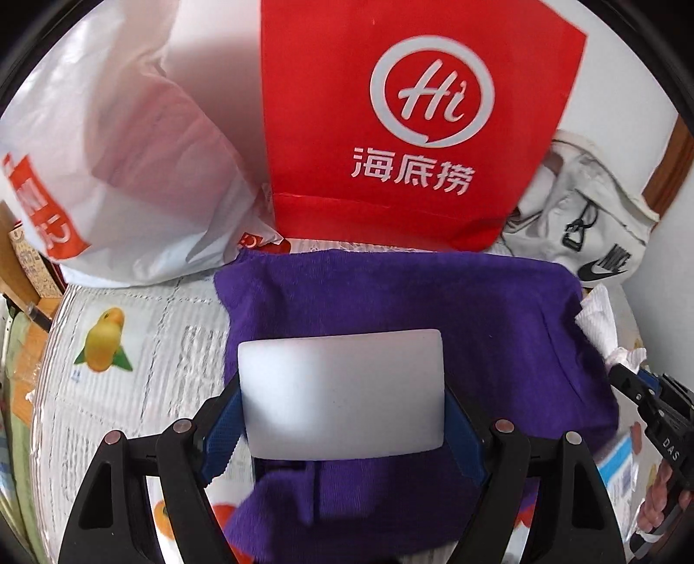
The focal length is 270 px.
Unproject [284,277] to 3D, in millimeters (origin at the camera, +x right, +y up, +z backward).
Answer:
(-42, 17, -189)

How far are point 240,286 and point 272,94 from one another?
0.446ft

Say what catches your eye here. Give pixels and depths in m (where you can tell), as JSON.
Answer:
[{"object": "tissue", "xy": [603, 321]}, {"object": "red paper bag", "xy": [412, 122], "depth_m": 0.147}, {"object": "purple towel", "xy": [391, 295], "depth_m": 0.214}, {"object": "flat white block", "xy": [343, 382], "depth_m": 0.095}, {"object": "white plastic bag", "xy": [130, 152]}]

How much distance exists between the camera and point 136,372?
0.16m

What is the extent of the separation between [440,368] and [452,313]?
0.453 feet

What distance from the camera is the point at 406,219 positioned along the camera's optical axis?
0.729 feet

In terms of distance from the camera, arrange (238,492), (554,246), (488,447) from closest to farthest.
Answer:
(488,447)
(238,492)
(554,246)

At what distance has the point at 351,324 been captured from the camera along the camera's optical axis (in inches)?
8.00

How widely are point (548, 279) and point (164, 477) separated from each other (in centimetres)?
34.1

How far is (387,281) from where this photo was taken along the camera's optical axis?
21.0cm

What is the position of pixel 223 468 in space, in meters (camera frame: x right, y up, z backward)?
(-0.039, -0.054, -0.068)

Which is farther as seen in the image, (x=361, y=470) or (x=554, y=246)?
(x=554, y=246)

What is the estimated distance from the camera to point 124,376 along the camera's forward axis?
0.16m

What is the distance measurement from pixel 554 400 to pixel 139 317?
1.277 ft

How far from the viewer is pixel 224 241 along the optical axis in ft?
0.67

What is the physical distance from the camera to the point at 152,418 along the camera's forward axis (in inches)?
5.83

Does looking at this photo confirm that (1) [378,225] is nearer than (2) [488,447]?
No

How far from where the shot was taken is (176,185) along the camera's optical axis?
138 millimetres
